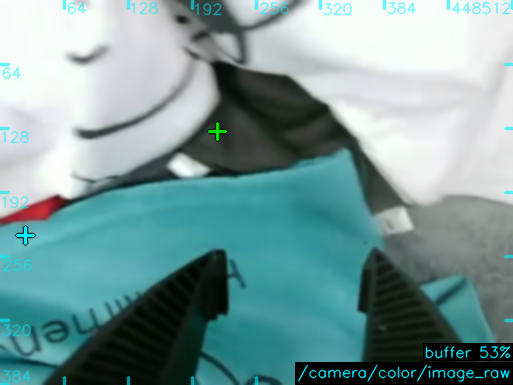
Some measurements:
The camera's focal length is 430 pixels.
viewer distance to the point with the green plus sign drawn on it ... 17 centimetres
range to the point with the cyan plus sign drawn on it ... 20 centimetres
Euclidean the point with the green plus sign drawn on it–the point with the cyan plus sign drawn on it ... 11 centimetres
